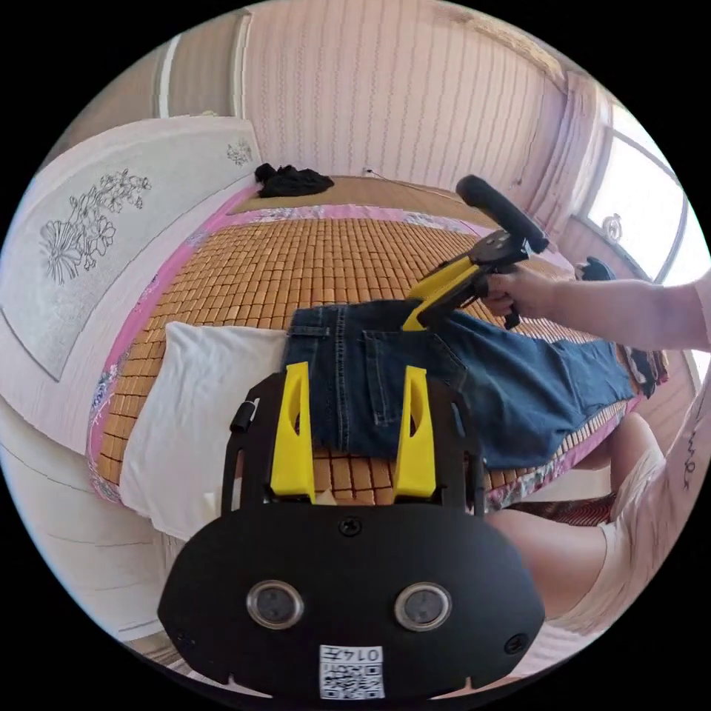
Depth to pixel [516, 367], please. Report lengths in cm.
31.5
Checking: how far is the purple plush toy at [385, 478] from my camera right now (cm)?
not in view
Can you tell how far the dark blue jeans at [473, 378] is from the camera (cm)?
28.8
